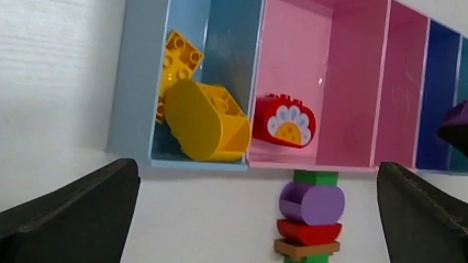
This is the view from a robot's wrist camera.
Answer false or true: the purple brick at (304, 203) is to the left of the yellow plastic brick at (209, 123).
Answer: false
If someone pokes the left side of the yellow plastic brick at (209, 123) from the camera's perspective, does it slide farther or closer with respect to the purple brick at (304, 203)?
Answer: closer
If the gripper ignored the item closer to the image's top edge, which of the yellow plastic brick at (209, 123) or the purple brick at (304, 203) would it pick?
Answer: the purple brick
